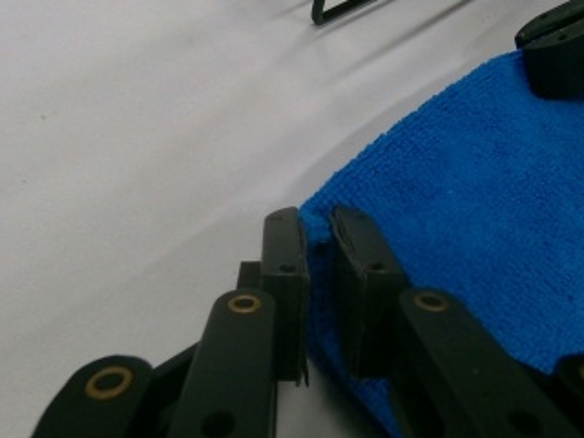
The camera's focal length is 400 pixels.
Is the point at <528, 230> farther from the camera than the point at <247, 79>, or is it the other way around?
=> the point at <247, 79>
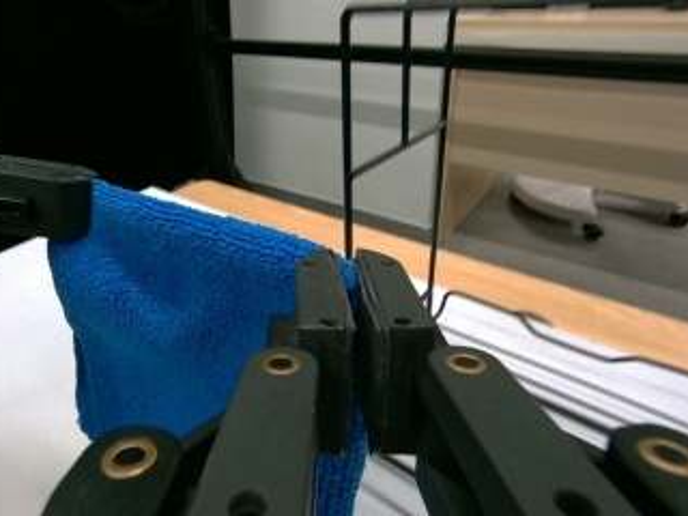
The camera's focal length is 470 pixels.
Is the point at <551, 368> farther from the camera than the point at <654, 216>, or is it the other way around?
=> the point at <654, 216>
